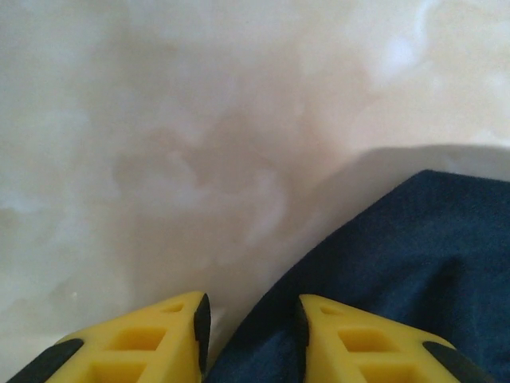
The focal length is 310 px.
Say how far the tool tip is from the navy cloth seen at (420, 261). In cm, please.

5.2 cm.

